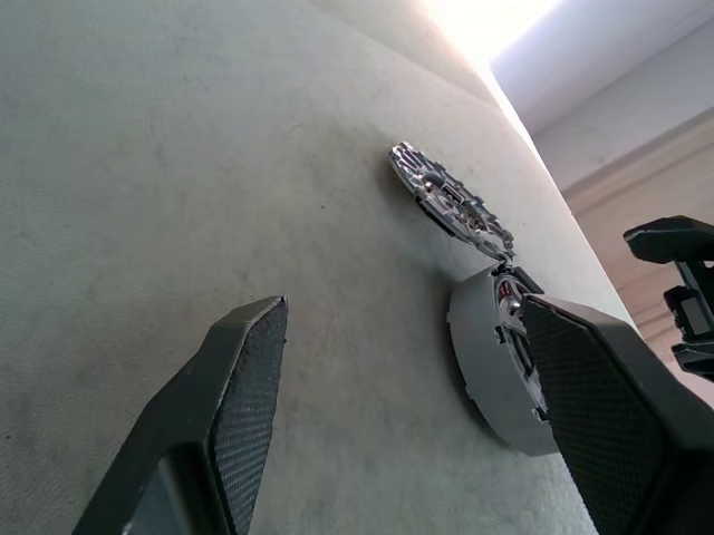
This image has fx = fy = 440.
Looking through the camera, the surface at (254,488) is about 79mm away.
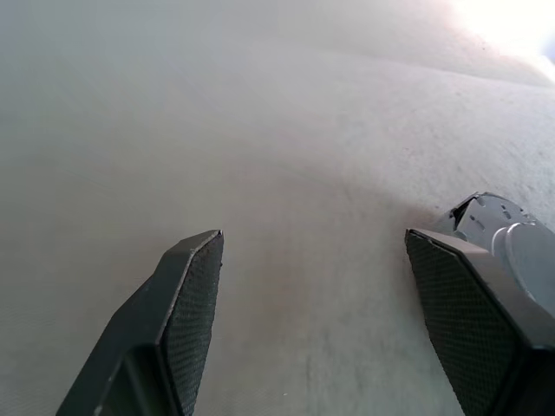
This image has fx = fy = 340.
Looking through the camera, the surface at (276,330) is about 104mm away.
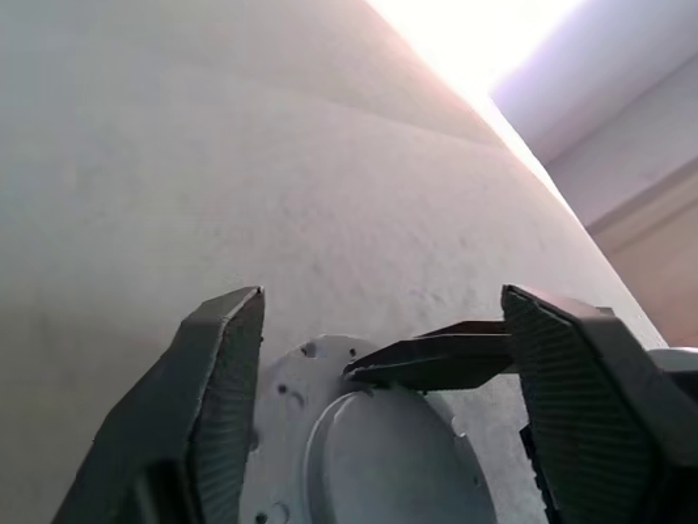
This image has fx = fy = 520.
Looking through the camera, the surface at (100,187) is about 184mm away.
